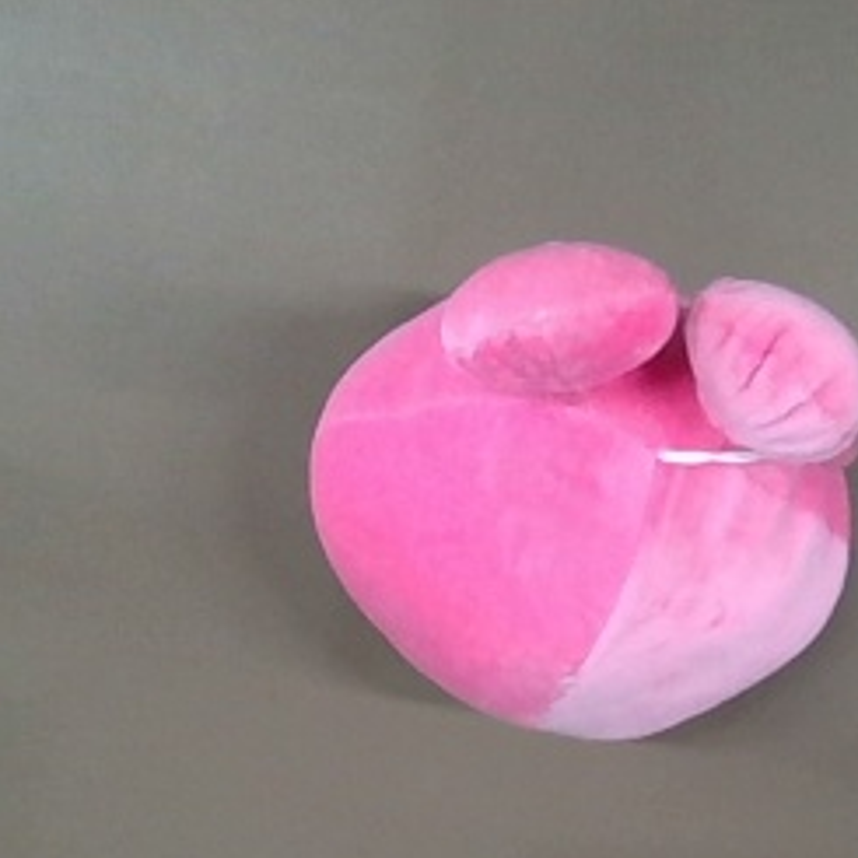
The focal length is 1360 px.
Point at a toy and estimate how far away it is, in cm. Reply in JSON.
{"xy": [579, 474], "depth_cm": 38.9}
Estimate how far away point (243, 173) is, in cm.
51.5
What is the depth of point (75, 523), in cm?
54.0
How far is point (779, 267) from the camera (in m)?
0.520
